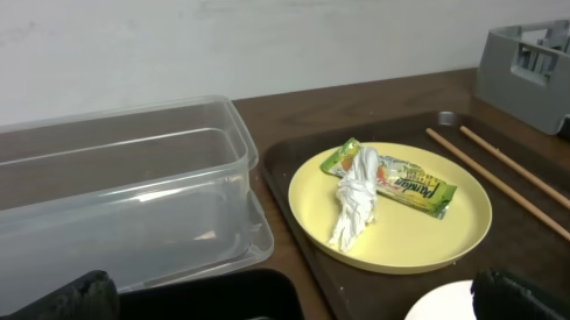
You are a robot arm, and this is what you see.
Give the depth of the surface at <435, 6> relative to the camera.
approx. 62.3 centimeters
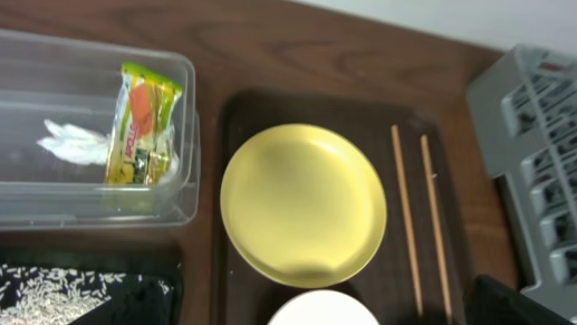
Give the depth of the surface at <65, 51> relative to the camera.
approx. 32.1 centimeters
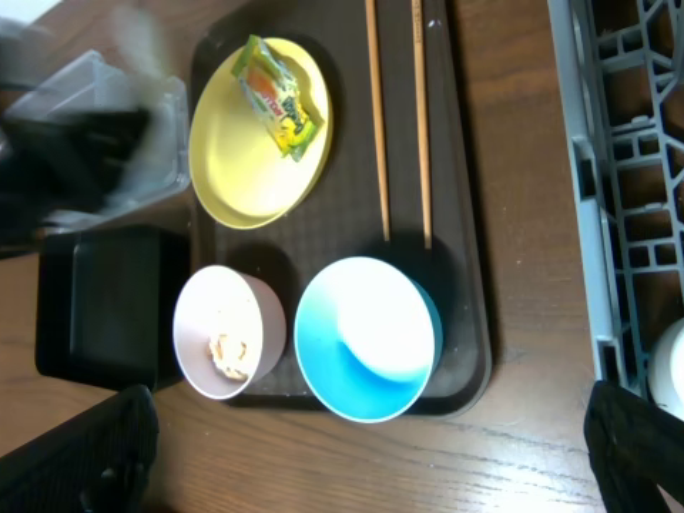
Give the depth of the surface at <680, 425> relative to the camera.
approx. 7.1 centimeters
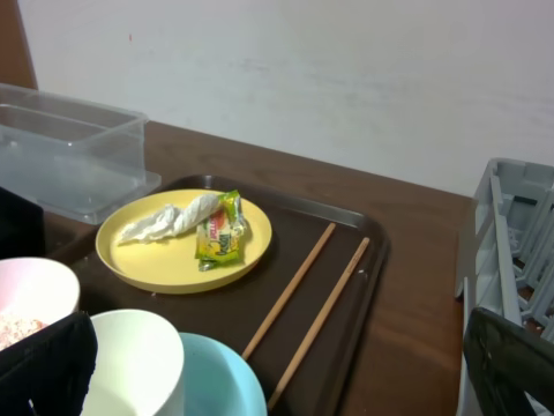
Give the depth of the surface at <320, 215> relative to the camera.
approx. 48.5 centimeters
